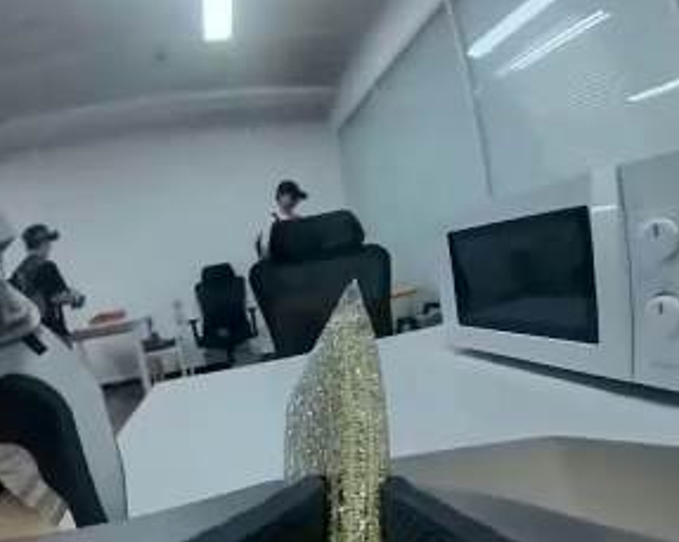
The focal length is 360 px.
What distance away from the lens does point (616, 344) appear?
33.6cm

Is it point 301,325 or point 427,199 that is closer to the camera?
point 301,325

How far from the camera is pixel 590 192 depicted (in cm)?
35.1

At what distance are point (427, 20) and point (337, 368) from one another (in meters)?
2.618

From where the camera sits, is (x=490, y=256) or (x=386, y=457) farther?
(x=490, y=256)

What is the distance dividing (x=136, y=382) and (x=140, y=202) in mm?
1777

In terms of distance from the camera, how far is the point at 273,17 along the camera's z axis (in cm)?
271.3

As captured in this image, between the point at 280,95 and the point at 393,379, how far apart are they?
3.733 metres

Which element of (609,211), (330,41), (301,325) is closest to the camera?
(609,211)

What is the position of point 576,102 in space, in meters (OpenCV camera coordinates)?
(0.947, -0.697, 1.235)

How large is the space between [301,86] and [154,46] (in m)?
1.527

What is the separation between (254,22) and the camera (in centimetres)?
272.1

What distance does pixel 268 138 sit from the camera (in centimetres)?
376.4

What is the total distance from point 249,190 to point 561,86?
3004 mm

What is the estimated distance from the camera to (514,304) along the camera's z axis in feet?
1.589

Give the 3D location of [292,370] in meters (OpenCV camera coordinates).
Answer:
(-0.093, 0.193, 0.679)

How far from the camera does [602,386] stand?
365 millimetres

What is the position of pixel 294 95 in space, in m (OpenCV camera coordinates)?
(-0.483, -1.875, 3.662)

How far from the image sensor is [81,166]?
3289 mm

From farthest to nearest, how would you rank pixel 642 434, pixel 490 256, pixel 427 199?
pixel 427 199, pixel 490 256, pixel 642 434

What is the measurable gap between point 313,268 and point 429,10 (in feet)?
6.367

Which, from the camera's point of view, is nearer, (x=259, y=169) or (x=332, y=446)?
(x=332, y=446)

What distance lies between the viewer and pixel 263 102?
12.110 ft
